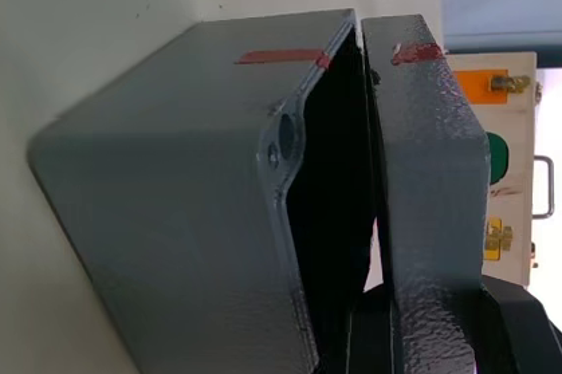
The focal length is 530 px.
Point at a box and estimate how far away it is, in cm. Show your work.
Position in the image: (189, 215)
Opposite edges: (49, 199), (484, 231)
Span in the image = sqrt((484 - 49)^2 + (231 - 199)^2) = 436 px
True span: about 7.1 cm
Distance = focal length * true span / span in the image = 530 * 7.1 / 436 = 8.6 cm
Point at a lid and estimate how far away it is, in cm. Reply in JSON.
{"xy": [429, 187], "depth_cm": 8.3}
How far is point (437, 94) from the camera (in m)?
0.10
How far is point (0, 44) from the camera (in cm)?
7.6
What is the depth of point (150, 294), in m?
0.10
